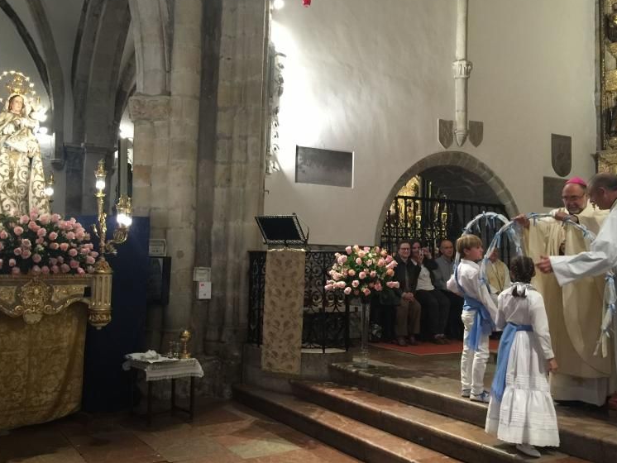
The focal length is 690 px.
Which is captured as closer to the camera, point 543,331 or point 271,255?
point 543,331

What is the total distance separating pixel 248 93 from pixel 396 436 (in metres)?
4.63

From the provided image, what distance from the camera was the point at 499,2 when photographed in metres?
12.1

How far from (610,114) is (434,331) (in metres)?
6.41

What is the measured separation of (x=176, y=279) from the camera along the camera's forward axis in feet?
27.4

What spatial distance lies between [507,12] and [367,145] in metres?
4.09

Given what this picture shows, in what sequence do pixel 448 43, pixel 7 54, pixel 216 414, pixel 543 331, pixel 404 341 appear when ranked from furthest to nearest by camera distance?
pixel 7 54 → pixel 448 43 → pixel 404 341 → pixel 216 414 → pixel 543 331

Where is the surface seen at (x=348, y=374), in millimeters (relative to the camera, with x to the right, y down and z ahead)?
(430, 1527, 7417)

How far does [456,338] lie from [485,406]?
4677 millimetres

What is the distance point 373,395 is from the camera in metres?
6.89

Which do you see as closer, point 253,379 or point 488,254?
point 488,254

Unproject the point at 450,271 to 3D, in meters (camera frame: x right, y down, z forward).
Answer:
(2.05, 0.58, 9.98)

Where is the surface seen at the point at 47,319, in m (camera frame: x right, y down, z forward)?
(-2.46, 0.83, 6.50)

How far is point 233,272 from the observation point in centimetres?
854

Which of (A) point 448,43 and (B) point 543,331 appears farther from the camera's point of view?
(A) point 448,43

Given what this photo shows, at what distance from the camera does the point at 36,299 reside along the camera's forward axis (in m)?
6.25

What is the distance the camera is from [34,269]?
617cm

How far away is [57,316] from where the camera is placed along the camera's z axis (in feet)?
21.6

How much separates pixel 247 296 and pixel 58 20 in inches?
316

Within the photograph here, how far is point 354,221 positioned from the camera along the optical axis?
10.3m

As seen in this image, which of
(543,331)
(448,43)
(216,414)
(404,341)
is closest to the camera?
(543,331)

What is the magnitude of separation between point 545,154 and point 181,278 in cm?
757

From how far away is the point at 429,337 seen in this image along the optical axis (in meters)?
9.75
